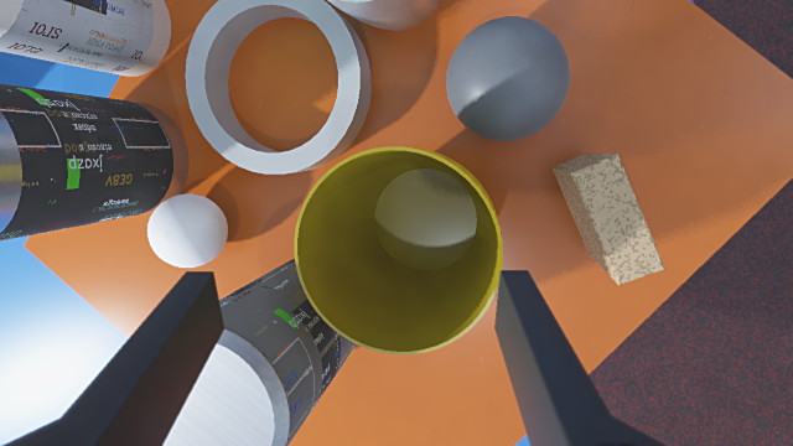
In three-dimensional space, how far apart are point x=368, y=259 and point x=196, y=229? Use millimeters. 96 millimetres
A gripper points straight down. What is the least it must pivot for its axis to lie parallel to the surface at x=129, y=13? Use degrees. 0 degrees
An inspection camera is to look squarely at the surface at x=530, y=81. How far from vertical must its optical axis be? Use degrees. 21 degrees
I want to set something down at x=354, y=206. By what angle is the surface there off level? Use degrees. 79 degrees
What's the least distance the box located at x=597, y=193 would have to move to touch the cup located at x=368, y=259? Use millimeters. 34 millimetres
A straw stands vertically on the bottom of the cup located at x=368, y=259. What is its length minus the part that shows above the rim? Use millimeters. 87 millimetres
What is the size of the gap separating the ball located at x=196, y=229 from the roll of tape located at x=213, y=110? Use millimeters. 29 millimetres
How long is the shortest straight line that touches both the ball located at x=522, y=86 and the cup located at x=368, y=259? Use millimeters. 18 millimetres
